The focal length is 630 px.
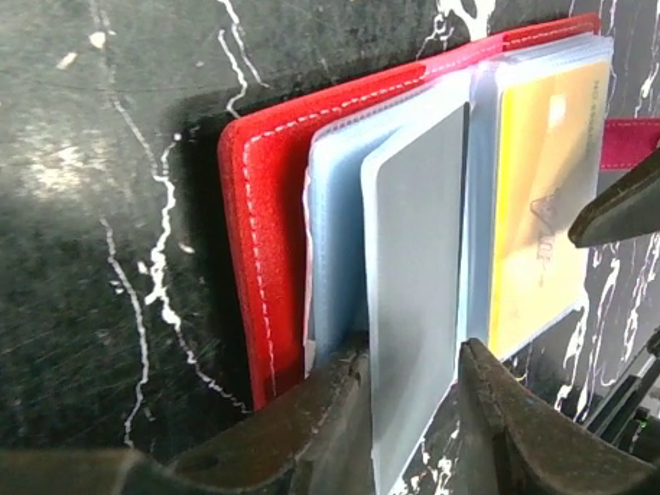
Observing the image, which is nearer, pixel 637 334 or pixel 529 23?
pixel 529 23

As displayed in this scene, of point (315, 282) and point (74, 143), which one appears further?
point (315, 282)

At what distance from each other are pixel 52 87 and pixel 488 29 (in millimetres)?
116

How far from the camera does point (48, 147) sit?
9.3 centimetres

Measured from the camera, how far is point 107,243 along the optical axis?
0.103 metres

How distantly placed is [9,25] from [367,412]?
88 millimetres

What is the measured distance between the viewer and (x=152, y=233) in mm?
109

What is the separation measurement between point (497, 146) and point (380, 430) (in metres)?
0.075

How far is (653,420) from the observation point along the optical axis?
1.427 feet

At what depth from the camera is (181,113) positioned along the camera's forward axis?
0.107m

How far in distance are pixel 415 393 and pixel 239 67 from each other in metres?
0.092

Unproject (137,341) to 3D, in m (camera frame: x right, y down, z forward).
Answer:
(-0.032, 0.016, 0.112)

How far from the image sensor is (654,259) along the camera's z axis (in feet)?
1.244

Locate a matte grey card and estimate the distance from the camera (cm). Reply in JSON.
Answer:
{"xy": [415, 241], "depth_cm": 14.3}

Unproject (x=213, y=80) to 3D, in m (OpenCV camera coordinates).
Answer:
(-0.019, -0.028, 0.109)

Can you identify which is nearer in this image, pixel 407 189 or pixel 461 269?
pixel 407 189

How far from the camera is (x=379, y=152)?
0.122m

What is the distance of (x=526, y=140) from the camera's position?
162mm
